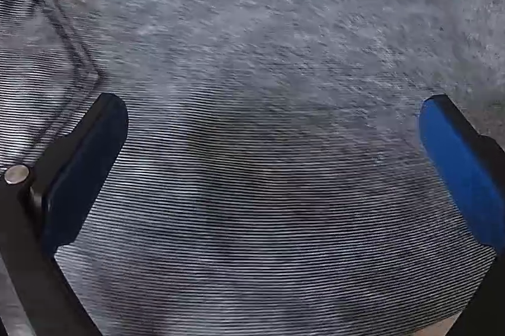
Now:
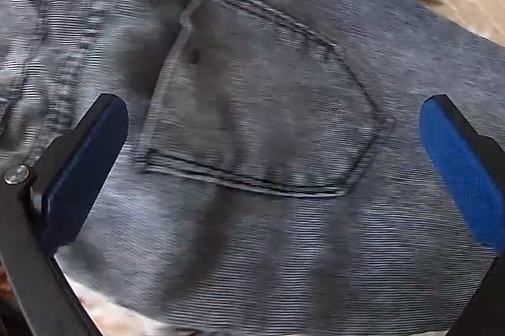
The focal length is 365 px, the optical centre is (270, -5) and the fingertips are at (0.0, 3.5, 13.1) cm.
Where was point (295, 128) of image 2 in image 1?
out of view
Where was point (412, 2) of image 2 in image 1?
out of view
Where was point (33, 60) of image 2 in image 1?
out of view
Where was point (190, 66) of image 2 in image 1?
out of view
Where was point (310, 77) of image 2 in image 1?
[5, 40]
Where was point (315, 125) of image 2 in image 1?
out of view
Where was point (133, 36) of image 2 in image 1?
out of view
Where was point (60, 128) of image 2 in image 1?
out of view
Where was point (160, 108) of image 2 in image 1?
out of view
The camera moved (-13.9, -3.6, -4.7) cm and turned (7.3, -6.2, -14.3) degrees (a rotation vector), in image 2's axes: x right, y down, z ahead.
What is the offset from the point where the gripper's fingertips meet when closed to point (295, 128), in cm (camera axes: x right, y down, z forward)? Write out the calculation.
Same point in image 1: out of view, so can't triangulate
Estimated depth ≈ 17.3 cm
Right of the camera ≈ 1.3 cm
Down from the camera ≈ 6.6 cm
From the fingertips = (right, down, depth) - fingertips = (1.3, 6.6, 17.3) - (0.0, 3.5, 13.1) = (1.3, 3.1, 4.2) cm
Is that point where the fingertips would close? no
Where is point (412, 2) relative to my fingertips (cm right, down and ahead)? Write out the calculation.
Same point in image 1: out of view, so can't triangulate
Estimated depth ≈ 25.6 cm
Right of the camera ≈ 10.5 cm
Down from the camera ≈ 0.5 cm
From the fingertips = (right, down, depth) - fingertips = (10.5, 0.5, 25.6) - (0.0, 3.5, 13.1) = (10.5, -3.0, 12.5) cm
Is that point where the fingertips would close? no
